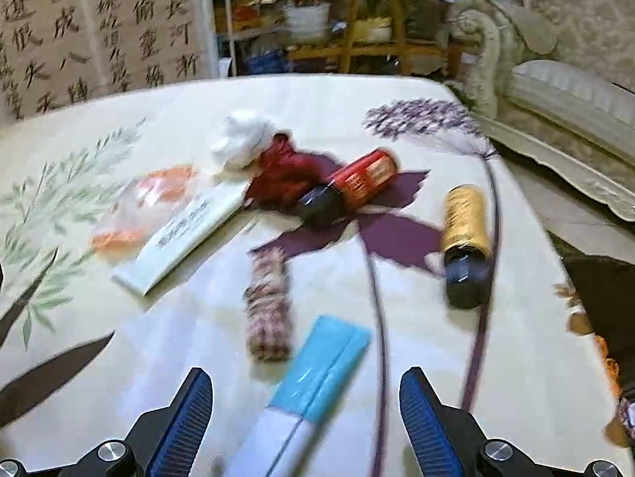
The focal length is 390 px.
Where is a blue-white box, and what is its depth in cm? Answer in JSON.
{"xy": [300, 427], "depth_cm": 12.5}
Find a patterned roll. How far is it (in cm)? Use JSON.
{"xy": [267, 308], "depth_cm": 15.7}
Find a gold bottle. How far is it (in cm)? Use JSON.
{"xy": [463, 233], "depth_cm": 17.0}
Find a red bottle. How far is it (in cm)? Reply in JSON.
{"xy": [362, 183], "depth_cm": 20.9}
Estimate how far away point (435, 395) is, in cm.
9.9
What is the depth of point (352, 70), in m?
1.19
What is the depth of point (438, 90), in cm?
37.5
